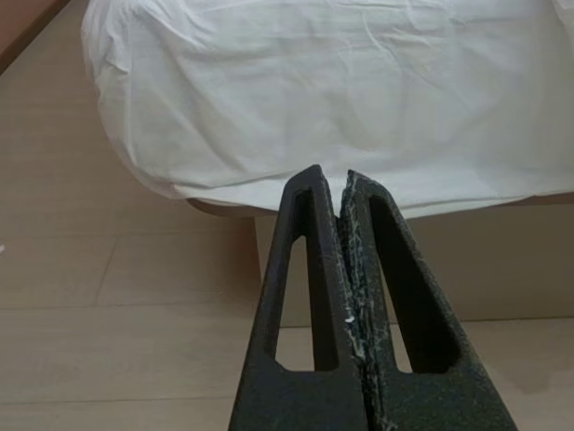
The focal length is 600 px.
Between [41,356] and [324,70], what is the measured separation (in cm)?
64.9

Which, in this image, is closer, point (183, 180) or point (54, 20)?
point (183, 180)

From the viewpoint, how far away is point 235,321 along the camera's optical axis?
3.254ft

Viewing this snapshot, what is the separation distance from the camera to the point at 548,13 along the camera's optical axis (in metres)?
0.616

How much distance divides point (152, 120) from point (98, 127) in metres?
0.890

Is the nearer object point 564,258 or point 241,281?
point 564,258

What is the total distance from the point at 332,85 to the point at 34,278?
0.722m

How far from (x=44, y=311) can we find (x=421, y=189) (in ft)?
2.267

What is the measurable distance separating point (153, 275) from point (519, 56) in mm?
726

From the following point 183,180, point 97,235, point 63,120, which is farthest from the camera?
point 63,120

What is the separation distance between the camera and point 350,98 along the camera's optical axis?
2.214 feet

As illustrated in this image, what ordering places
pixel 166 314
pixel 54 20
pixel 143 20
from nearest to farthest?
1. pixel 143 20
2. pixel 166 314
3. pixel 54 20

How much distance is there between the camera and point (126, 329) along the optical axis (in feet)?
3.269

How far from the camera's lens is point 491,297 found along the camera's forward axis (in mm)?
933

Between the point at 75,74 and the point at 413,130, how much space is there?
1.405 metres

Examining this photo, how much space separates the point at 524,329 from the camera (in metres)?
0.948

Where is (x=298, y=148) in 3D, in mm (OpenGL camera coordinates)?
(14, 79, -714)

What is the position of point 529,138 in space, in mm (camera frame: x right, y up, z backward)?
(280, 88, -687)

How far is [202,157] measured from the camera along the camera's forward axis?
2.395 feet

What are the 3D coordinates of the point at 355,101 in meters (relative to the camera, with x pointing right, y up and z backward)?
(0.078, 0.127, -0.678)

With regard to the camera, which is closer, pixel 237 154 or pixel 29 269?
pixel 237 154

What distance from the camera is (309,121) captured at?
0.694 meters

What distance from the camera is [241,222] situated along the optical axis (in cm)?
119.8
